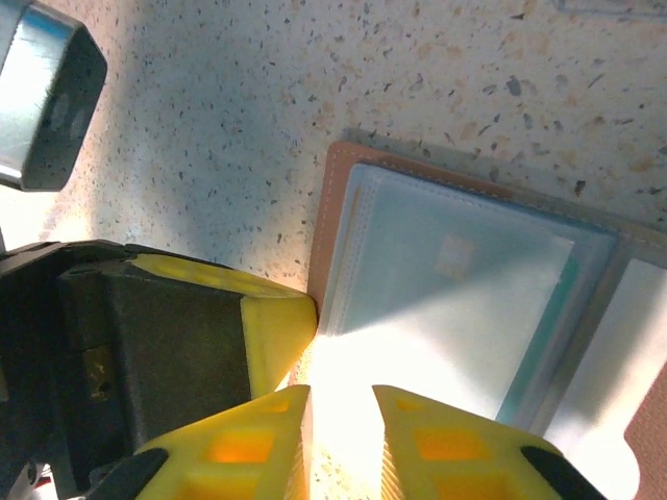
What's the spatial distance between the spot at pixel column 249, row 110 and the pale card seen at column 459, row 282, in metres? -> Close to 0.11 m.
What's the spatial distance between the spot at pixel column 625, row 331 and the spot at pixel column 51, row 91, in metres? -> Close to 0.14 m.
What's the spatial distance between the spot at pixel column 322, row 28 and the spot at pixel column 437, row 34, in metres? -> Close to 0.04 m.
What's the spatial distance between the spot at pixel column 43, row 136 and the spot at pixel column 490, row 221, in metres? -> Close to 0.11 m.
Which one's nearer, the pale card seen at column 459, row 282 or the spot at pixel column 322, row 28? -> Going with the pale card seen at column 459, row 282.
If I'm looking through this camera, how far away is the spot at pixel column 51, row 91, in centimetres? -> I'd say 9 cm.
